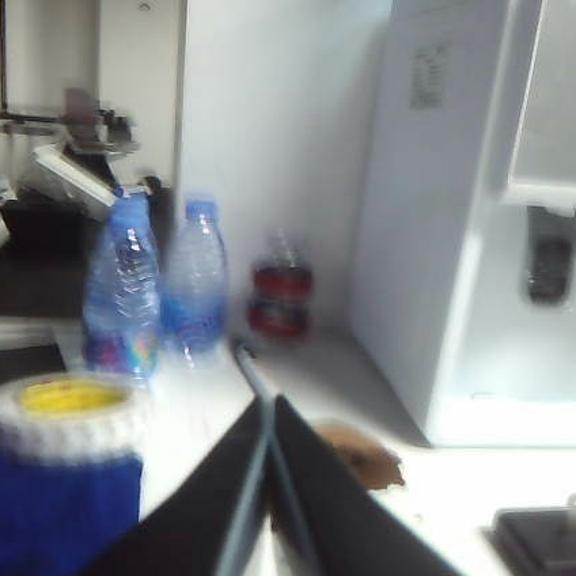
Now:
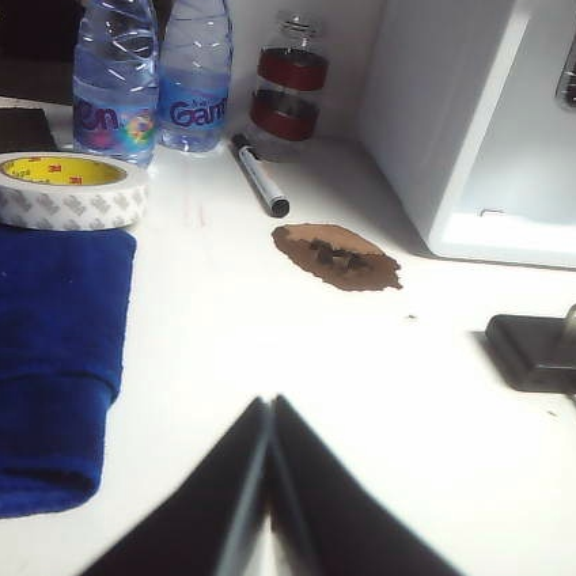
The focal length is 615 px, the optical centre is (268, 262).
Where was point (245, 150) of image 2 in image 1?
[242, 348]
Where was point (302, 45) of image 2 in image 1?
[289, 263]
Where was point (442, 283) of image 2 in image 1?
[444, 476]
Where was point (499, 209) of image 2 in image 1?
[488, 392]
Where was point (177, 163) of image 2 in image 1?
[180, 368]
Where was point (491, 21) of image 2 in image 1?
[447, 235]
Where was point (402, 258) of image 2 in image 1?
[403, 450]
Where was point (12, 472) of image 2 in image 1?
out of view
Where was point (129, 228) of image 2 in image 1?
[137, 444]
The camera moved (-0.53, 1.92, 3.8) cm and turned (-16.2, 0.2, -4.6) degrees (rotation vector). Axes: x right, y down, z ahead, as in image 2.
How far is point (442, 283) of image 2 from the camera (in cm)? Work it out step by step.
Match in image 1: (444, 476)
Lens distortion: small
Corrected for the turn = (444, 476) rotated by (16.2, -0.2, 4.6) degrees = (422, 306)
Disparity in y = 306 - 283 = 23 px
Pixels from centre = 306 - 262 = 44 px
Depth = (focal length * move down - pixels from centre * move ahead) / disparity = (615 * 1.92 - 44 * 3.8) / 23 = (1180.8 - 167.2) / 23 = 1013.6 / 23 = 44.1 cm
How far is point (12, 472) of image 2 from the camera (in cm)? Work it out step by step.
Match in image 1: out of view, so can't triangulate
Depth ~ 23.9 cm
